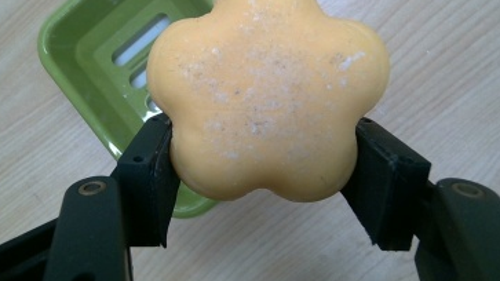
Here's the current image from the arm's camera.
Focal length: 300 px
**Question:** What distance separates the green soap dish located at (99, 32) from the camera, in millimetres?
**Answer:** About 171 mm.

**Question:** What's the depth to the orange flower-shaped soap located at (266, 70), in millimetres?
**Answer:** Depth: 72 mm.

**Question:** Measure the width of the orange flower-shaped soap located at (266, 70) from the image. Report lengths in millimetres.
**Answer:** 60 mm

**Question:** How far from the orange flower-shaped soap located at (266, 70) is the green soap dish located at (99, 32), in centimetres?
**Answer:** Roughly 13.6 cm in a straight line.

